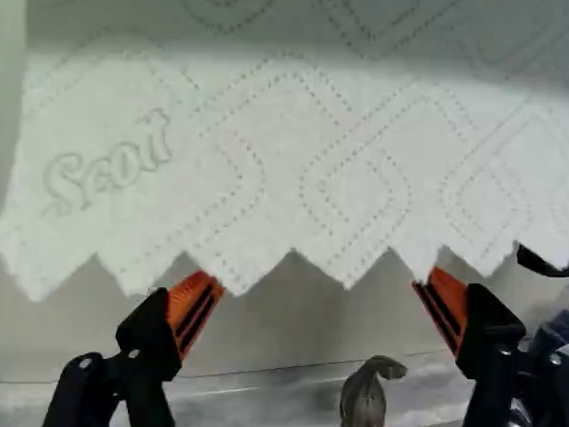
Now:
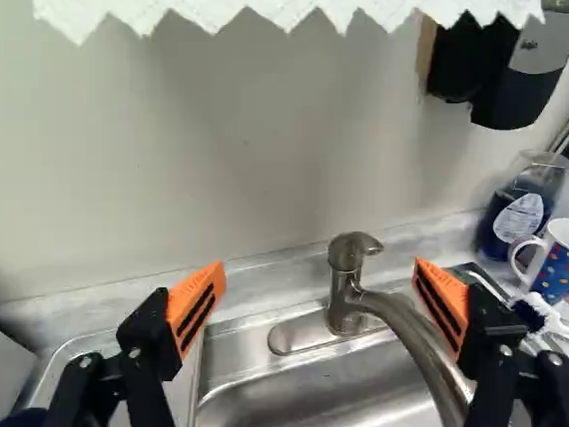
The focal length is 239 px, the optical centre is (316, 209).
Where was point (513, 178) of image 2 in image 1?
[561, 311]
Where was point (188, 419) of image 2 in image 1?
out of view
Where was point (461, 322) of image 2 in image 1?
on the gripper
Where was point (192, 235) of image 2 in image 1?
hidden
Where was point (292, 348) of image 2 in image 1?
out of view
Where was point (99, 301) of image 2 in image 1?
hidden
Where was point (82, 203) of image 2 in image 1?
[76, 294]
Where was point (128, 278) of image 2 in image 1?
hidden
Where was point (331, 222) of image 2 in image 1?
[346, 342]
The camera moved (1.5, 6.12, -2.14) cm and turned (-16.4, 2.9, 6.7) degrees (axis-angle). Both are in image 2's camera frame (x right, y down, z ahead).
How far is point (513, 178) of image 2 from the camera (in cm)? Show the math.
Same point in image 1: (561, 311)
Lens distortion: too large to triangulate
Depth by eye ≈ 40.8 cm
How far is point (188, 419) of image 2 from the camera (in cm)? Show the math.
Same point in image 1: out of view, so can't triangulate
Depth by eye ≈ 30.1 cm
